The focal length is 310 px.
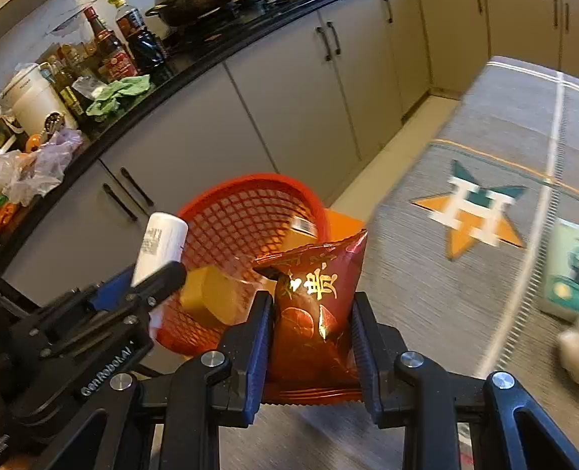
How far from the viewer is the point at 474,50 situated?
3.627ft

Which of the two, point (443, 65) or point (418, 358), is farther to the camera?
point (443, 65)

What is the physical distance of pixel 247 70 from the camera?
0.749m

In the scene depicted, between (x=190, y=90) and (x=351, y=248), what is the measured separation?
0.704 meters

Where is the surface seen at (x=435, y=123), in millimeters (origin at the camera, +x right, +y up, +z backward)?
(745, 567, -1373)

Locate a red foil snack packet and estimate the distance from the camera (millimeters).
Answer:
(316, 300), 108 millimeters

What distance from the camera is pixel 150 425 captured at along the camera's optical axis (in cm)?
6.7

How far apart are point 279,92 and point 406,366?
908mm

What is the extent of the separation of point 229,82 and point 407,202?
661 millimetres

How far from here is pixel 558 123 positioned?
0.241 m

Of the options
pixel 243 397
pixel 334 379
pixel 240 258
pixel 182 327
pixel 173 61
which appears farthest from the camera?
pixel 173 61

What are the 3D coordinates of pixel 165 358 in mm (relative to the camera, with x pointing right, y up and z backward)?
(-427, -426, -936)

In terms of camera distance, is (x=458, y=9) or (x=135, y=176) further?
(x=458, y=9)

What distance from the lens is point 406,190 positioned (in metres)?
0.260

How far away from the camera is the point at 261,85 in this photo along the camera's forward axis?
2.616 ft

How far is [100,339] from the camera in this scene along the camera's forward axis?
125mm

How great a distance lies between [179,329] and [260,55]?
75.1cm

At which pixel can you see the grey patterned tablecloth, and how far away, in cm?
(488, 300), 17.9 cm

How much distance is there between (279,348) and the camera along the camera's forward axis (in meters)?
0.106

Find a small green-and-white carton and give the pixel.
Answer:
(574, 269)
